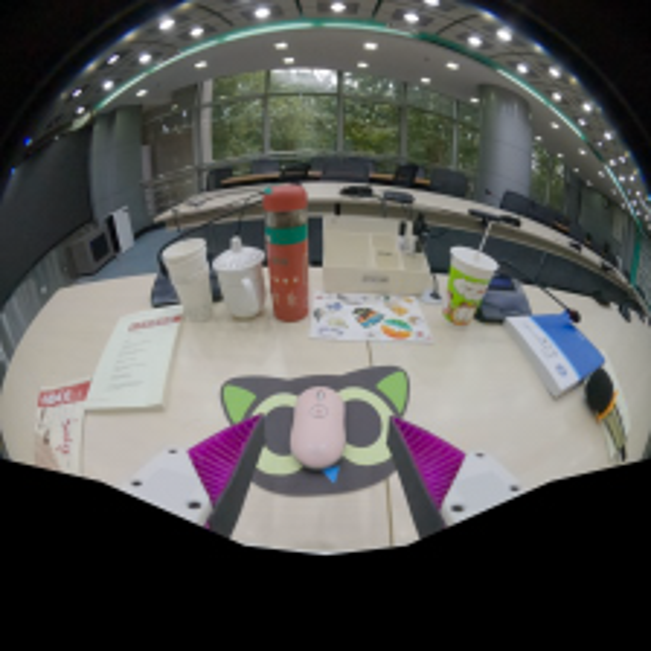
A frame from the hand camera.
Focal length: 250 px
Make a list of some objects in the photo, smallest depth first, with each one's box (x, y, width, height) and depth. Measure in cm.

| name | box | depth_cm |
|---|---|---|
| pink computer mouse | [291, 387, 55, 84] | 23.4 |
| gray cat-shaped mouse pad | [221, 366, 189, 131] | 31.5 |
| pale green booklet | [87, 305, 96, 105] | 31.6 |
| red bottle | [264, 186, 44, 137] | 34.7 |
| green paper cup | [442, 247, 55, 79] | 35.1 |
| white cup | [163, 238, 49, 85] | 35.7 |
| white lidded mug | [212, 235, 52, 85] | 37.0 |
| sticker sheet | [311, 294, 122, 49] | 45.5 |
| beige storage box | [323, 218, 110, 76] | 51.5 |

